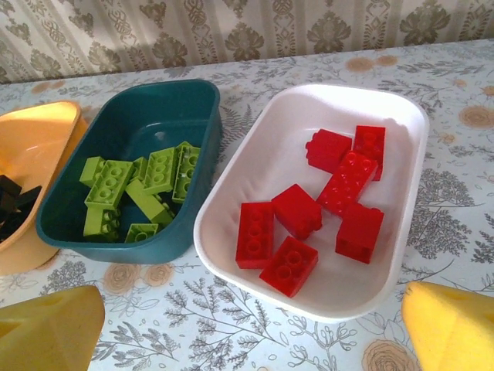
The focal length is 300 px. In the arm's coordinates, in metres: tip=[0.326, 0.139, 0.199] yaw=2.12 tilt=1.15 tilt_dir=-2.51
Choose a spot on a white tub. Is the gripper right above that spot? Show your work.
White tub: pixel (232, 198)
Going straight down, the gripper lands: below the image
Offset right in the image ≈ -0.044 m
Offset up in the image ≈ 0.151 m
Image right, in the arm's axes = (cos(yaw), sin(yaw)) = (cos(2.12), sin(2.12)) = (-0.522, 0.853)
Image up, in the arm's axes = (-sin(yaw), cos(yaw)) = (-0.853, -0.522)
Move = offset right × image right + offset up × image up = -0.044 × (-0.522, 0.853) + 0.151 × (-0.853, -0.522) = (-0.106, -0.116) m
New position = tip + move = (0.326, 0.139) + (-0.106, -0.116) = (0.220, 0.023) m
Distance to move = √((-0.106)² + (-0.116)²) = 0.157 m
Lined up (within 0.02 m)? 0.157 ≥ 0.02, so no
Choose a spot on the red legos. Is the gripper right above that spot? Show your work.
Red legos: pixel (324, 201)
Going straight down, the gripper lands: below the image
Offset right in the image ≈ 0.045 m
Offset up in the image ≈ 0.145 m
Image right, in the arm's axes = (cos(yaw), sin(yaw)) = (cos(2.12), sin(2.12)) = (-0.522, 0.853)
Image up, in the arm's axes = (-sin(yaw), cos(yaw)) = (-0.853, -0.522)
Move = offset right × image right + offset up × image up = 0.045 × (-0.522, 0.853) + 0.145 × (-0.853, -0.522) = (-0.147, -0.037) m
New position = tip + move = (0.326, 0.139) + (-0.147, -0.037) = (0.179, 0.102) m
Distance to move = √((-0.147)² + (-0.037)²) = 0.152 m
Lined up (within 0.02 m)? 0.152 ≥ 0.02, so no
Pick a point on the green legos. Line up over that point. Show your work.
Green legos: pixel (140, 185)
Going straight down, the gripper lands: below the image
Offset right in the image ≈ -0.152 m
Offset up in the image ≈ 0.188 m
Image right, in the arm's axes = (cos(yaw), sin(yaw)) = (cos(2.12), sin(2.12)) = (-0.522, 0.853)
Image up, in the arm's axes = (-sin(yaw), cos(yaw)) = (-0.853, -0.522)
Move = offset right × image right + offset up × image up = -0.152 × (-0.522, 0.853) + 0.188 × (-0.853, -0.522) = (-0.081, -0.228) m
New position = tip + move = (0.326, 0.139) + (-0.081, -0.228) = (0.245, -0.089) m
Distance to move = √((-0.081)² + (-0.228)²) = 0.242 m
Lined up to begin with (within 0.02 m)? 0.242 ≥ 0.02, so no
